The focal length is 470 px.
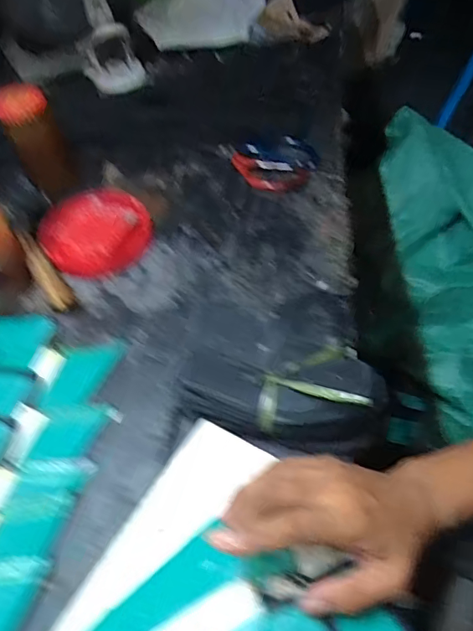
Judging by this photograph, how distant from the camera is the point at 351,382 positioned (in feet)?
1.224

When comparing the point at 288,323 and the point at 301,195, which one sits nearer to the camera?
the point at 288,323

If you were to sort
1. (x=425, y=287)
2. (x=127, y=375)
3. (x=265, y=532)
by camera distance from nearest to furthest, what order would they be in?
(x=265, y=532) < (x=127, y=375) < (x=425, y=287)

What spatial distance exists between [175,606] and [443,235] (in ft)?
2.901

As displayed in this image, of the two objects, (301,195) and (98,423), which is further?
(301,195)

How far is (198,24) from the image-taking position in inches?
32.17

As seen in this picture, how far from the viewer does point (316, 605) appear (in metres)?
0.274

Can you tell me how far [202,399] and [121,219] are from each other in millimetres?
270

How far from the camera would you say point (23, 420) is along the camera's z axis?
1.331 ft

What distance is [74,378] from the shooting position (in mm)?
438

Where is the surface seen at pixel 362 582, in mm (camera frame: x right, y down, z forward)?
(75, 160, 276)

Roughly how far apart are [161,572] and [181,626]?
3.4 centimetres

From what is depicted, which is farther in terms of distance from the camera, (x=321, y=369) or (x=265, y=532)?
(x=321, y=369)

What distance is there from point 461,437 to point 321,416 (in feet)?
2.349

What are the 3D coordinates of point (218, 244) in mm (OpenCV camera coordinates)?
(-21, -81, 540)

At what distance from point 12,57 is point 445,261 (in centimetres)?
89.0

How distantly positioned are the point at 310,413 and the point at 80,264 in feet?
1.009

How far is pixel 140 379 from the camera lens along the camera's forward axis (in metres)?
0.436

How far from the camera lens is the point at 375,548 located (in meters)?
0.283

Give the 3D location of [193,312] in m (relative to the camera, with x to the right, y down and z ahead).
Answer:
(-0.044, -0.003, 0.483)

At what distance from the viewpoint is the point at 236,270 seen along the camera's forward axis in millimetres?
512

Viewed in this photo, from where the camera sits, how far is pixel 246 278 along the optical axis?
504mm

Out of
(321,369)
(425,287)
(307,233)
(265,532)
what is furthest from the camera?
(425,287)
